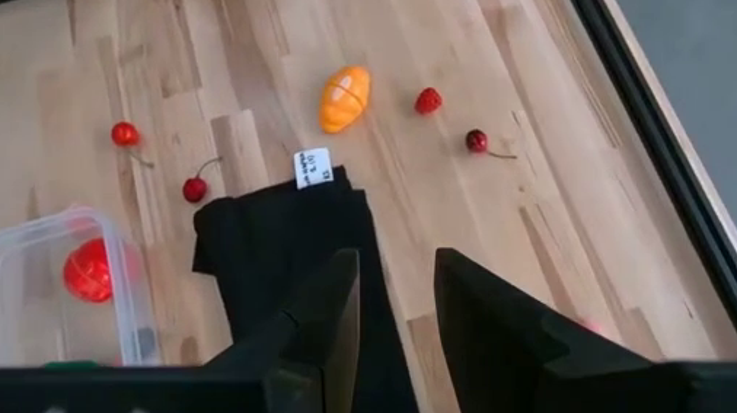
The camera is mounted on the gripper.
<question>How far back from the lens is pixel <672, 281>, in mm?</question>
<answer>The depth is 435 mm.</answer>
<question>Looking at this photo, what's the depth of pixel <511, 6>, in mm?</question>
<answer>Somewhere near 504 mm.</answer>
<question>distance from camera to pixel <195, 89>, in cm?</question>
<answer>About 49.1 cm from the camera.</answer>
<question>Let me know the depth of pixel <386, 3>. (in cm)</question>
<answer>Depth: 50.9 cm.</answer>
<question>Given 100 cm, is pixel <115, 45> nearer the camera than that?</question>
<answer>yes</answer>
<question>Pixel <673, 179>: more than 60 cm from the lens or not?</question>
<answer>no</answer>
